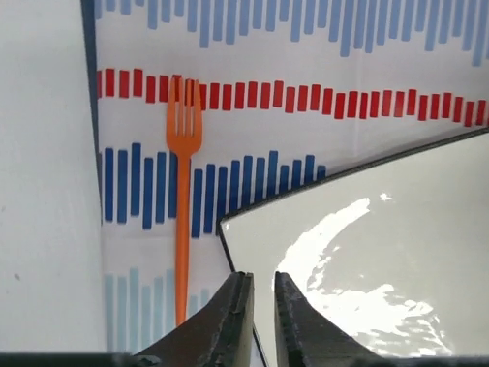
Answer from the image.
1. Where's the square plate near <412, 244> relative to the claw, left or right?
right
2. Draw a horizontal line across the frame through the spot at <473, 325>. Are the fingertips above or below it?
above
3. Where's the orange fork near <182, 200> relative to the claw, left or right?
left
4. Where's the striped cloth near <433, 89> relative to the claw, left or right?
right
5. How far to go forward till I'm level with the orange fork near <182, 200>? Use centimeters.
12.1 cm
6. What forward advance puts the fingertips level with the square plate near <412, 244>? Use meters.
0.112 m
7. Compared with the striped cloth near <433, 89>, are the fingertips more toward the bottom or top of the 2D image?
bottom
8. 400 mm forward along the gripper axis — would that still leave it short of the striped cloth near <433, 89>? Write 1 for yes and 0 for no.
0
